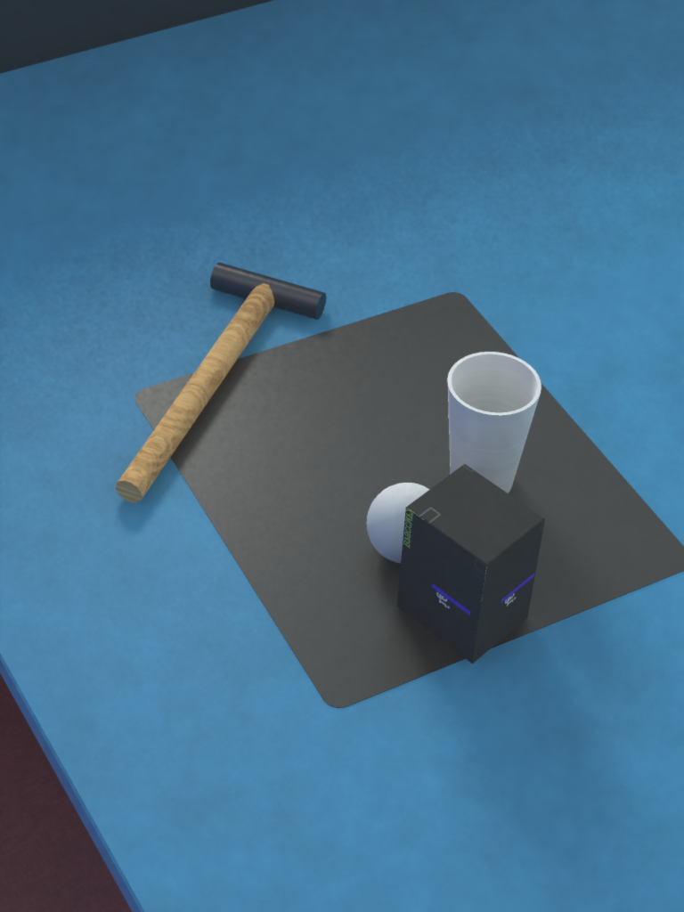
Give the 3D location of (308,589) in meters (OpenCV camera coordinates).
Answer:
(-0.027, 0.108, 1.396)

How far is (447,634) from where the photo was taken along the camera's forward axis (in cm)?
135.1

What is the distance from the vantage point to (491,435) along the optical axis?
1.402 m

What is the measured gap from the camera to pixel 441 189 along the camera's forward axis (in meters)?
1.791

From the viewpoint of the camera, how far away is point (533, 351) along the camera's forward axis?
5.298 feet

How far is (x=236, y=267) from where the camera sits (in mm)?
1648

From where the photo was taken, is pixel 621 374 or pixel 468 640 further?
pixel 621 374

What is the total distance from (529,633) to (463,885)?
0.239 meters

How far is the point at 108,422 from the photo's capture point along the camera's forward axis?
152.6 cm

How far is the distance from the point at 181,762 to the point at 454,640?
0.236 m

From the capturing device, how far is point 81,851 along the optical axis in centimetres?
219.1

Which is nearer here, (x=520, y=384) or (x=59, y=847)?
(x=520, y=384)

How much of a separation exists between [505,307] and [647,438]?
0.211 metres

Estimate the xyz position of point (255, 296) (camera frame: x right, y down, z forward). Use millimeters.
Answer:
(-82, -151, 1618)

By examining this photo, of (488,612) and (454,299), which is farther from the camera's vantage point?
(454,299)

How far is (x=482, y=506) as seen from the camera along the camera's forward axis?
1.305 meters

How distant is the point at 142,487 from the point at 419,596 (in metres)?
0.261
